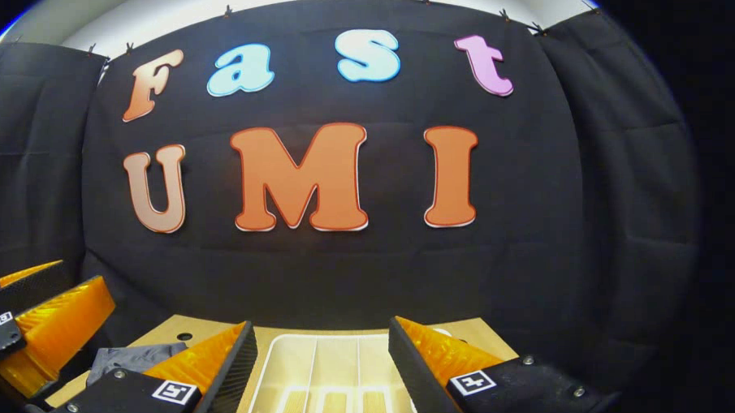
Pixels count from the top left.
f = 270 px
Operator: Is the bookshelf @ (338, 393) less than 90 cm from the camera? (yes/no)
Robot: yes
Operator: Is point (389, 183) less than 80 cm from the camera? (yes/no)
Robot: yes
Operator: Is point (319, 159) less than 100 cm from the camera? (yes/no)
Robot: yes
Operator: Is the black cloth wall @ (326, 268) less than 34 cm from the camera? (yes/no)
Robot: no
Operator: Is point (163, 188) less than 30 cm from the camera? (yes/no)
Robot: no
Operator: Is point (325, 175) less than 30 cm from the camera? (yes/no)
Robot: no
